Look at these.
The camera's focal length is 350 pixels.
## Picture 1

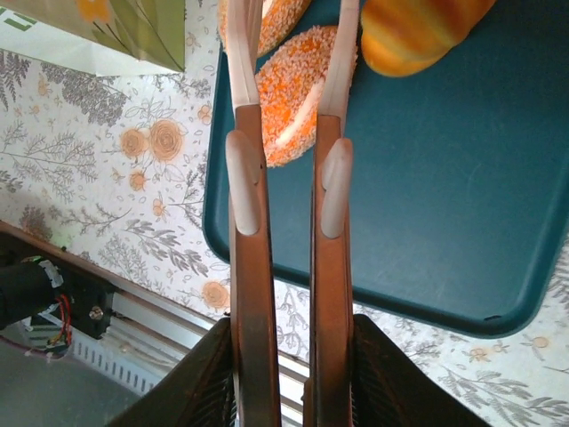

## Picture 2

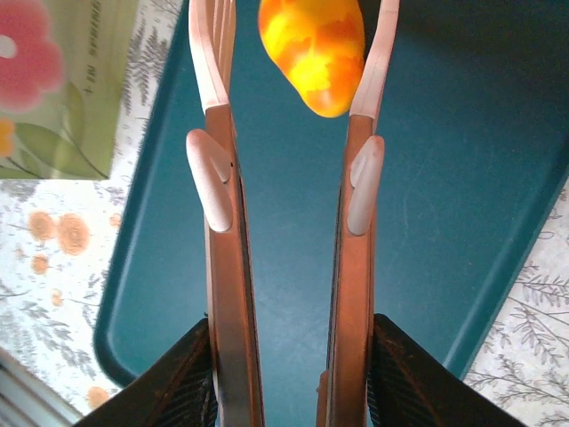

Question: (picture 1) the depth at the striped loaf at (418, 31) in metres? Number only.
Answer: 0.203

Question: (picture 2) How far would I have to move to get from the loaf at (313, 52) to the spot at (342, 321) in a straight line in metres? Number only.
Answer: 0.162

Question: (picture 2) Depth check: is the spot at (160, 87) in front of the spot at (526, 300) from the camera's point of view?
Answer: No.

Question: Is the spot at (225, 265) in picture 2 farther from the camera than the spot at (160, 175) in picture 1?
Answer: No.

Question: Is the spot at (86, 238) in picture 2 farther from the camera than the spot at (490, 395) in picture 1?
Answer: Yes.

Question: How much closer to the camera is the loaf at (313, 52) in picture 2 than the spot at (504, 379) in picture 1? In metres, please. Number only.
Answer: 0.064

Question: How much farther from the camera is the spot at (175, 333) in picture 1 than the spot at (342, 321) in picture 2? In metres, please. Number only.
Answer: 0.283

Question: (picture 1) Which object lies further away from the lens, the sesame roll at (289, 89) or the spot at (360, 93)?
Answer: spot at (360, 93)

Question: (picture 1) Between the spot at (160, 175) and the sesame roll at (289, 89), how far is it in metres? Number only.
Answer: 0.179

